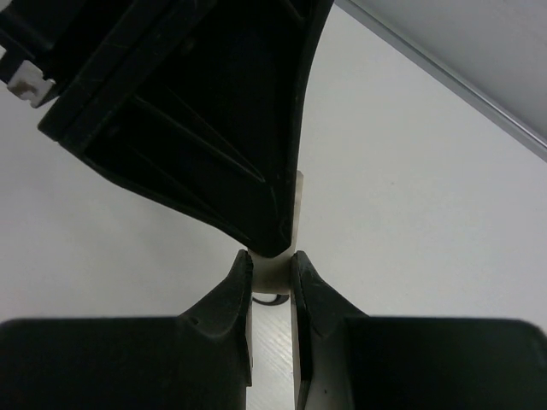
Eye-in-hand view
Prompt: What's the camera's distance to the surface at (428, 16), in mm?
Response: Approximately 506 mm

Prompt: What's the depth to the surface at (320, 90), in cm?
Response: Approximately 46.3 cm

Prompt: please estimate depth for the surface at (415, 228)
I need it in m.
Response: Approximately 0.408 m

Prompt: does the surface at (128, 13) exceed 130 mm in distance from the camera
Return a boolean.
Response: False

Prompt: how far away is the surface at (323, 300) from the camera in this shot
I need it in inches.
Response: Approximately 3.5 in

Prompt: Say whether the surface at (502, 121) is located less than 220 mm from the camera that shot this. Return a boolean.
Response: False

